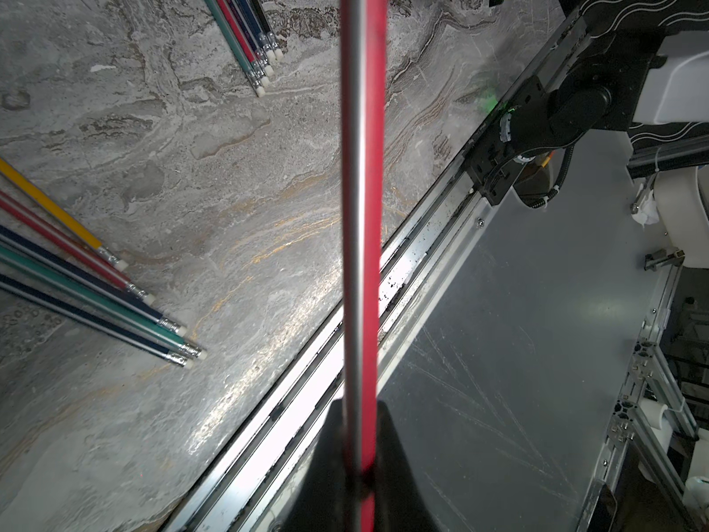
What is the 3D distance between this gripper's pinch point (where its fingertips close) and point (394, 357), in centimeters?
21.5

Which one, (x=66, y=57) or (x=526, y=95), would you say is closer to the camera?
(x=66, y=57)

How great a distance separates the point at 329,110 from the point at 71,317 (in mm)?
244

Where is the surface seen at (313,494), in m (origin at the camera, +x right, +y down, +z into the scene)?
(-0.008, 0.044, 0.064)

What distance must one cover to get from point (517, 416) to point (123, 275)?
0.45 metres

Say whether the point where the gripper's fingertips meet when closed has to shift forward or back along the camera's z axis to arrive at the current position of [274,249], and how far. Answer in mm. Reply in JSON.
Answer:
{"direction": "forward", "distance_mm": 158}

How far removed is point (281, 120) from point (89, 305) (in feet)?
0.62

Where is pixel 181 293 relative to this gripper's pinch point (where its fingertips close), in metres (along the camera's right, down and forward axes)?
(-0.131, -0.028, 0.128)

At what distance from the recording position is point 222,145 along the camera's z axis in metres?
0.24

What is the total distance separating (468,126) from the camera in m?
0.36

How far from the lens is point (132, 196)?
0.21 meters

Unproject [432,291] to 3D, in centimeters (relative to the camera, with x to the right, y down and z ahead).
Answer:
(8.7, 2.5, 32.8)

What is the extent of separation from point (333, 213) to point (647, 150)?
626 mm

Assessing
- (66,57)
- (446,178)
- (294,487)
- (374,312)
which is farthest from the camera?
(446,178)

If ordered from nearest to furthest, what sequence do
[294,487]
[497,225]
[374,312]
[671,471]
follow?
[374,312] → [294,487] → [497,225] → [671,471]

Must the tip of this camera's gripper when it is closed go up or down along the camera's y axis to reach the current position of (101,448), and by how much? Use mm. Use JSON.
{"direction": "down", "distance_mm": 67}

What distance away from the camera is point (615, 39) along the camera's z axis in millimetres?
257

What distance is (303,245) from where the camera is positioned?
266mm

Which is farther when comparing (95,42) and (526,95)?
(526,95)

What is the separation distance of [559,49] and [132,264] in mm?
625

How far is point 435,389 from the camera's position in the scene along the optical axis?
328 millimetres

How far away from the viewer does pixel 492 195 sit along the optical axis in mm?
361

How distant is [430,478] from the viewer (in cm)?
32.4

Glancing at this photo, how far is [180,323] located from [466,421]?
314 millimetres

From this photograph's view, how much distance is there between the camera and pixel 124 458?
213 millimetres

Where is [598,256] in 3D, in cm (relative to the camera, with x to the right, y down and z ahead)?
(41.0, -1.5, 48.6)

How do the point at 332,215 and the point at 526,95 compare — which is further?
the point at 526,95
